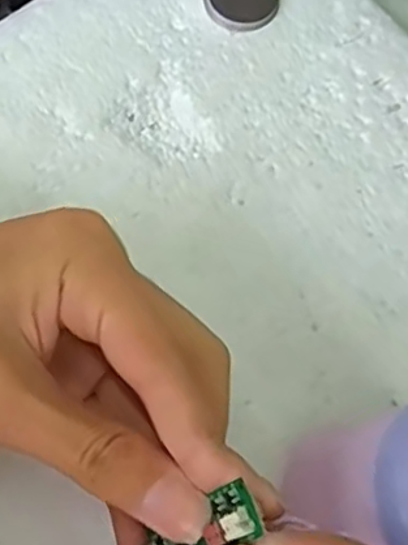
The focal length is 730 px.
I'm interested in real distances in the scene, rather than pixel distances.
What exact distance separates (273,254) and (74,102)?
0.099m

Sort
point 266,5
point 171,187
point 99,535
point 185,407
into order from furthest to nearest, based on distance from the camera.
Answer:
point 266,5, point 171,187, point 99,535, point 185,407

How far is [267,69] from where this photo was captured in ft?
0.986

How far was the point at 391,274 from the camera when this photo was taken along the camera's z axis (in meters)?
0.280

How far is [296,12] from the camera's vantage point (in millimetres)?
307

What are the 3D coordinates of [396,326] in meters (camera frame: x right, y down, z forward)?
(0.069, 0.019, 0.275)

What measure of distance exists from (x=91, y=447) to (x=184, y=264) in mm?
100

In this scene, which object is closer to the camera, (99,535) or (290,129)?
(99,535)

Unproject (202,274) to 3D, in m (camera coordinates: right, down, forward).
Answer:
(-0.001, 0.001, 0.271)

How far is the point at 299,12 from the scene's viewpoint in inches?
12.12

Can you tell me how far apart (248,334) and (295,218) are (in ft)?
0.160

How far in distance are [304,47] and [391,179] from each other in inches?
2.56

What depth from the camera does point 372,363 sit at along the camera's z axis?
269 millimetres

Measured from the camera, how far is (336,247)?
28.0cm

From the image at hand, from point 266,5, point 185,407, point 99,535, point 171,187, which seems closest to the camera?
point 185,407

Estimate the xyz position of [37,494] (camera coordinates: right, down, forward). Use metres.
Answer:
(-0.055, 0.074, 0.238)

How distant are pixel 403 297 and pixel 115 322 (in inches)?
5.06

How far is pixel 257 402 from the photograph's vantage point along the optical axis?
26.0cm

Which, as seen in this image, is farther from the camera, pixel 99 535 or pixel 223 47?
pixel 223 47

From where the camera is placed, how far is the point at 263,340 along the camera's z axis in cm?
26.7

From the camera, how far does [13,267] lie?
0.627 feet

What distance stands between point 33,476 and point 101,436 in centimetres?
6.5
